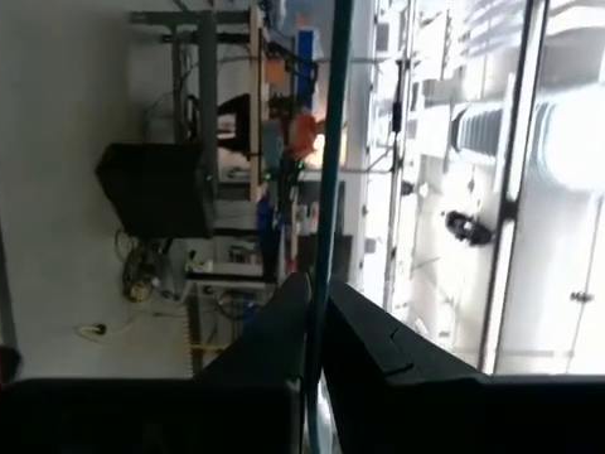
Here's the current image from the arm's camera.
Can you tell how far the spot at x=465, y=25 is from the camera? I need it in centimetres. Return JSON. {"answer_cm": 409}
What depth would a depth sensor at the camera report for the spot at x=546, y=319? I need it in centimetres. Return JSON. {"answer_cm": 340}
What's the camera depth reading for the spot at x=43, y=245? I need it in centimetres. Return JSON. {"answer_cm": 176}
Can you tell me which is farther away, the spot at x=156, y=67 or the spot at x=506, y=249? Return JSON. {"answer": "spot at x=156, y=67"}
